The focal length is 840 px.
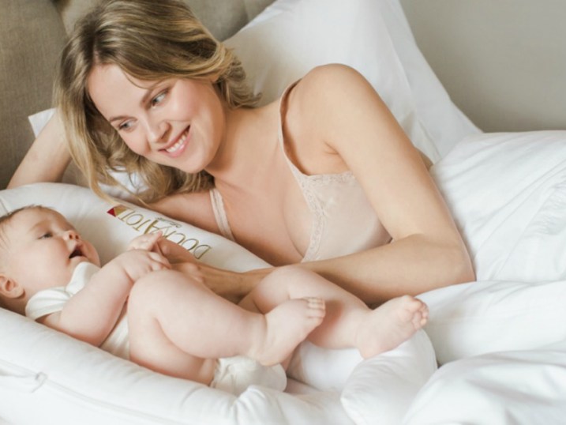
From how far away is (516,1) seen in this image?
2569 millimetres

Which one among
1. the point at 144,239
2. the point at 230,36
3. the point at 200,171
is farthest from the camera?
the point at 230,36

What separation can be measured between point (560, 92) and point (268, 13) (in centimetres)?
99

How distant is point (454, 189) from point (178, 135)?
52 centimetres

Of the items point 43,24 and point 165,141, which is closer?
point 165,141

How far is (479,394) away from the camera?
0.88m

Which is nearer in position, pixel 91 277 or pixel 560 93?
pixel 91 277

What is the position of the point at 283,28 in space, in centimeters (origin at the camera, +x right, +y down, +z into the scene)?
(0, -45, 206)

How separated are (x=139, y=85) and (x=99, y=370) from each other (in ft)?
1.92

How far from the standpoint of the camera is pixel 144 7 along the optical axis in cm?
158

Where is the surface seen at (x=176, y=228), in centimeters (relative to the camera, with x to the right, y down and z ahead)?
(-21, 3, 165)

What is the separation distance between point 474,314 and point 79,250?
2.25 feet

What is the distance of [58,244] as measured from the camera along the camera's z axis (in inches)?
55.9

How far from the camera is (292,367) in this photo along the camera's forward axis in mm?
1264

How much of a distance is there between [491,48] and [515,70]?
0.36 feet

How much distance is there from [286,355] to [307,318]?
68 mm

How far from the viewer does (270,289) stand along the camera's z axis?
127 centimetres

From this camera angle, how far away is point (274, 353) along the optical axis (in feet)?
3.76

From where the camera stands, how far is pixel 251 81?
6.59ft

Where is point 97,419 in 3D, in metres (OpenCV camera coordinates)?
(-0.23, 0.26, 1.04)

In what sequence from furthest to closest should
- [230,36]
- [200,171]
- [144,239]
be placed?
[230,36] → [200,171] → [144,239]

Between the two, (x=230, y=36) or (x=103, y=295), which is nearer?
(x=103, y=295)

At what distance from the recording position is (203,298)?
1.15 metres
